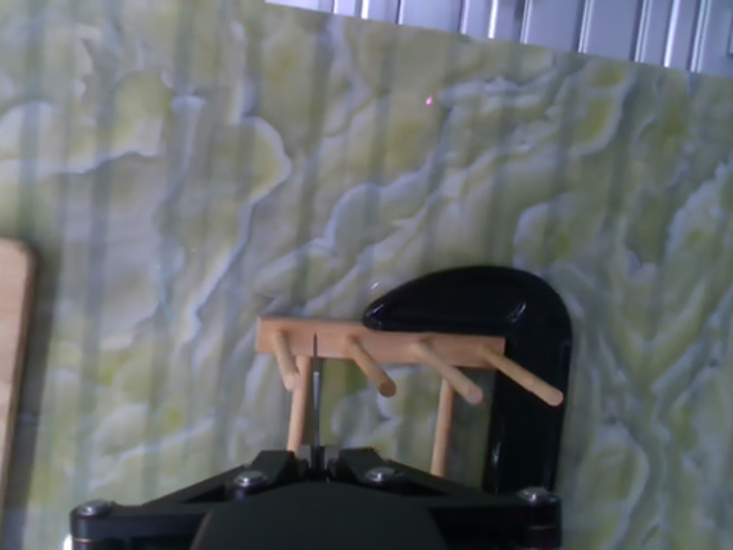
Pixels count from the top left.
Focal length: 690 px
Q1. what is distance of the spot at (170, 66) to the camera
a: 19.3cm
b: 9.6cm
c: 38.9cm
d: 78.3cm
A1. c

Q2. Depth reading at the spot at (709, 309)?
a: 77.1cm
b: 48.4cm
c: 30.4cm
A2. b

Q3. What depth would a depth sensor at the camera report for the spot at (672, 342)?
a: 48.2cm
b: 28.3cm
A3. a

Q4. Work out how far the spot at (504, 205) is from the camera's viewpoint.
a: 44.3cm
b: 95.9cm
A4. a

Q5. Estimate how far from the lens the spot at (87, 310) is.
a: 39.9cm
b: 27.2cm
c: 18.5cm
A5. a

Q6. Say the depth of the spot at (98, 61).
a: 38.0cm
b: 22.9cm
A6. a

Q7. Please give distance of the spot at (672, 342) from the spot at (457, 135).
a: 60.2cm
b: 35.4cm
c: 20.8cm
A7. c

